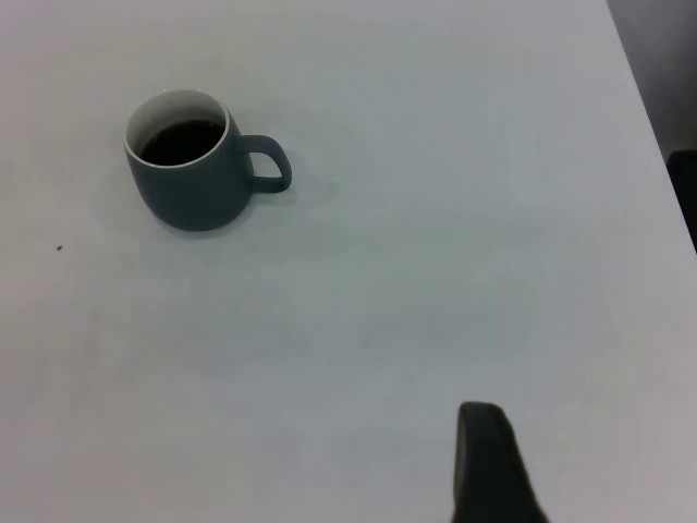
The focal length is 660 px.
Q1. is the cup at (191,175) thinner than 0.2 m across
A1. yes

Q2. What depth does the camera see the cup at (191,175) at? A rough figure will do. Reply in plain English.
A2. From the viewpoint of this photo, the cup at (191,175) is 0.50 m away.

